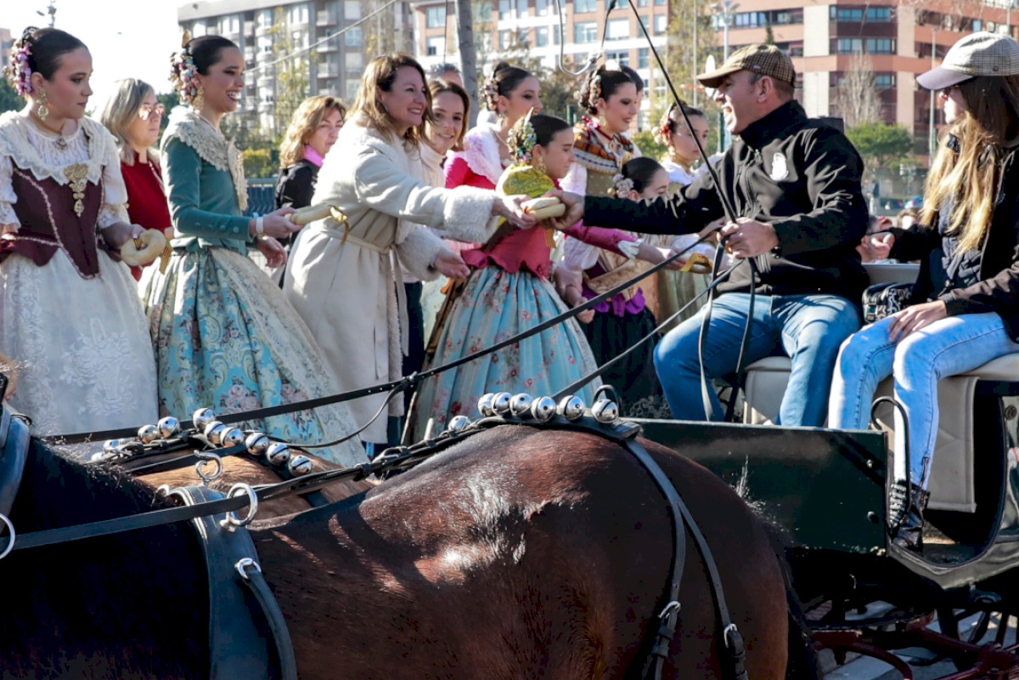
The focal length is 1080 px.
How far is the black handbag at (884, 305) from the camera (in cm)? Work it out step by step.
Edge pixels: (862, 302), (911, 292)
Actual span ~ 15.7 cm
Span in the image = sqrt((911 - 862)**2 + (302 - 292)**2) = 50 px
Distance = focal length * actual span / span in the image = 1080 * 15.7 / 50 = 339.1 cm
